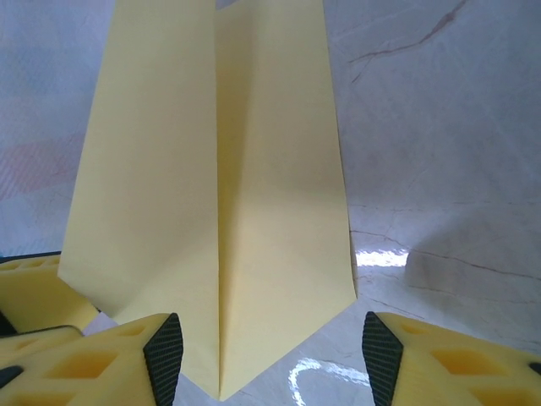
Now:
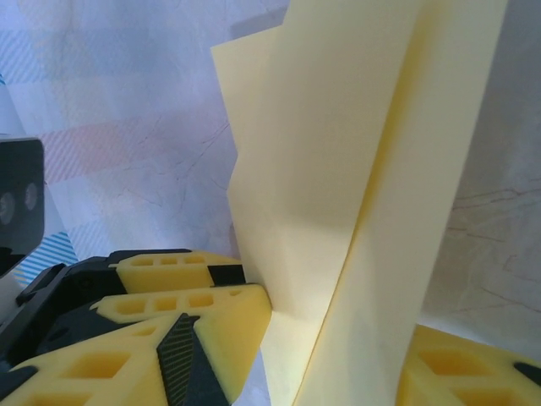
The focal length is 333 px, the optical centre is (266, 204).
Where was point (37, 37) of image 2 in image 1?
out of view
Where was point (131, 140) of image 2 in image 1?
[60, 150]
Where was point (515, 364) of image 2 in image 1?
on the gripper
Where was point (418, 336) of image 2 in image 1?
on the gripper
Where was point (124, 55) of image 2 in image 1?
[46, 71]
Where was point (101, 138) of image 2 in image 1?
[32, 153]
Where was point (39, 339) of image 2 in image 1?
out of view
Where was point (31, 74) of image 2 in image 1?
out of view
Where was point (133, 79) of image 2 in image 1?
[56, 92]
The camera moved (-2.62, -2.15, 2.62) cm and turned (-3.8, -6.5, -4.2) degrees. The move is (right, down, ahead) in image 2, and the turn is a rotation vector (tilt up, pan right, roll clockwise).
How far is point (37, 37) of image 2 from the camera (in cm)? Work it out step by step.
In image 1: out of view, so can't triangulate
Depth: about 29.3 cm
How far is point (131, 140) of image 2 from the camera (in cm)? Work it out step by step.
In image 1: (60, 150)
Lens distortion: small
With the camera's turn undone = (60, 150) rotated by (3.8, 6.5, 4.2) degrees = (112, 118)
Disparity in y = 118 - 140 = -22 px
Pixels from centre = 118 - 204 = -86 px
Depth = (focal length * move down - pixels from centre * move ahead) / disparity = (333 * (-2.15) - (-86) * 2.62) / (-22) = (-715.95 - (-225.32)) / (-22) = -490.63 / (-22) = 22.3 cm
